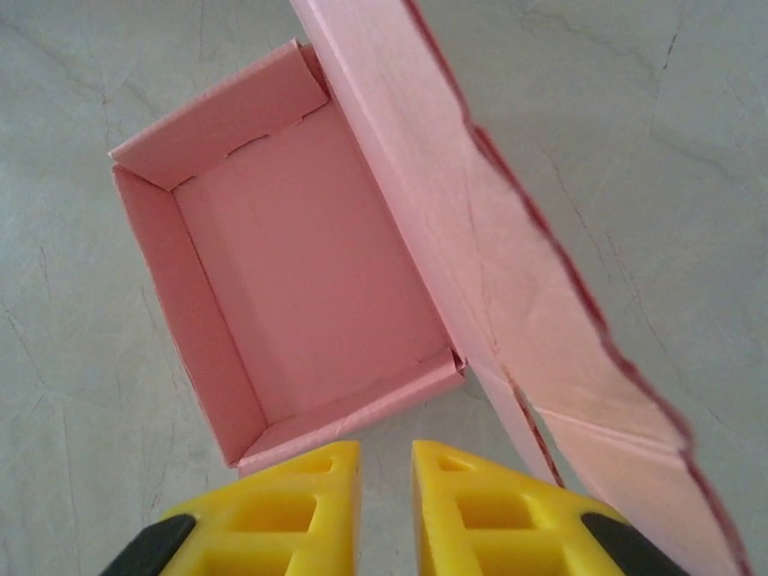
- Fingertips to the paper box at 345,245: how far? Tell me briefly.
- The paper box at 345,245 lies roughly 153 millimeters from the fingertips.
